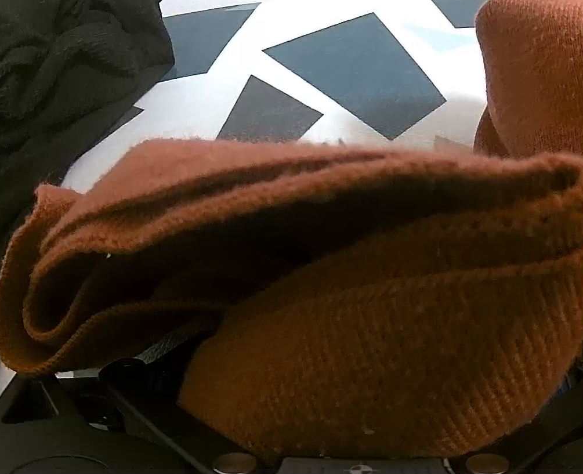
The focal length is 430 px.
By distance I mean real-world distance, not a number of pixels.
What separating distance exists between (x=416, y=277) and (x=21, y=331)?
9.4cm

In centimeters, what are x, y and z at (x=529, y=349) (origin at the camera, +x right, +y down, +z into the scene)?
(3.2, 1.6, 5.0)

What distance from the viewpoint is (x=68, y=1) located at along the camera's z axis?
23.3 centimetres

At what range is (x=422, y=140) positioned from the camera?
23.2 centimetres

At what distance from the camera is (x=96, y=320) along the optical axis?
0.08m

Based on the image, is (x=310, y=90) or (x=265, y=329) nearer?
(x=265, y=329)

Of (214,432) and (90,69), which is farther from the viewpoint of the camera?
(90,69)

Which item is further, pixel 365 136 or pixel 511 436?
pixel 365 136

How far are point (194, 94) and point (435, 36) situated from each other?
19.7cm

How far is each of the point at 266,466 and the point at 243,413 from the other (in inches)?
0.40

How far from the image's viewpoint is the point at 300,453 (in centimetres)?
6.4

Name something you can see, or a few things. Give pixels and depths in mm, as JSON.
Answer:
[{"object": "black garment", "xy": [22, 84], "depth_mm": 203}, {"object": "patterned table", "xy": [347, 72], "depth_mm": 275}, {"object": "rust-brown knitted garment", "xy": [393, 316], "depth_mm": 55}]

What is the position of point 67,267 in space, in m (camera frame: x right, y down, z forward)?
(-0.044, 0.006, 0.076)

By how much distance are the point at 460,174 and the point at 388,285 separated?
0.057 ft

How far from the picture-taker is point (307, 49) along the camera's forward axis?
29.6 cm

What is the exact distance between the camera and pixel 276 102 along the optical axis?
10.13 inches

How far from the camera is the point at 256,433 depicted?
66 mm

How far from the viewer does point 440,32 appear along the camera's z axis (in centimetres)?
31.6
